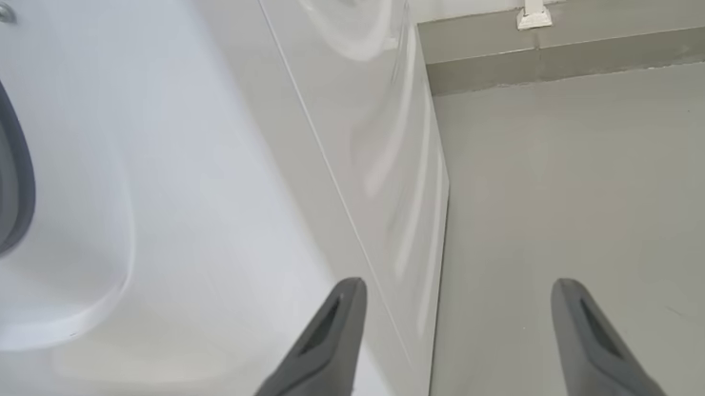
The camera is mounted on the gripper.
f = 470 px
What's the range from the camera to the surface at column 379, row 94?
The range from the camera to the surface at column 379, row 94 is 0.388 m.
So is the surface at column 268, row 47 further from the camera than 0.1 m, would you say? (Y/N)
Y
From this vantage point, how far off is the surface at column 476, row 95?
The surface at column 476, row 95 appears at a camera distance of 0.899 m.
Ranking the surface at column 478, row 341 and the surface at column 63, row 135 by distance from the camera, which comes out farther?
From the camera's viewpoint, the farther of the surface at column 478, row 341 and the surface at column 63, row 135 is the surface at column 478, row 341.
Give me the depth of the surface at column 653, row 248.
The photo places the surface at column 653, row 248 at a depth of 0.504 m.
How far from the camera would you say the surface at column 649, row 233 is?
Relative to the camera, the surface at column 649, row 233 sits at a depth of 0.523 m.
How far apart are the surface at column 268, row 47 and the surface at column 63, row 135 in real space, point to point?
From the surface at column 268, row 47 to the surface at column 63, row 135 it is 0.120 m.
